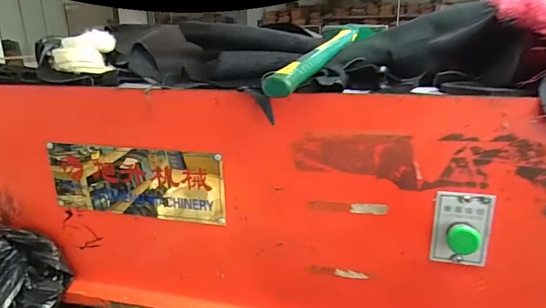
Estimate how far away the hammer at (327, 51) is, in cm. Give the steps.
Edge pixels: (265, 95), (371, 24)
Actual span across the view ≈ 16.3 cm
Span in the image = √((371 − 265)² + (95 − 24)²) = 128 px
Focal length ≈ 380 px
Depth = focal length × actual span ÷ span in the image = 380 × 16.3 ÷ 128 = 48.4 cm
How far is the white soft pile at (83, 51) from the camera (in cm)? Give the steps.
Edge pixels: (51, 50), (113, 50)
Actual span across the view ≈ 9.2 cm
Span in the image = 113 − 51 = 62 px
Depth = focal length × actual span ÷ span in the image = 380 × 9.2 ÷ 62 = 56.4 cm
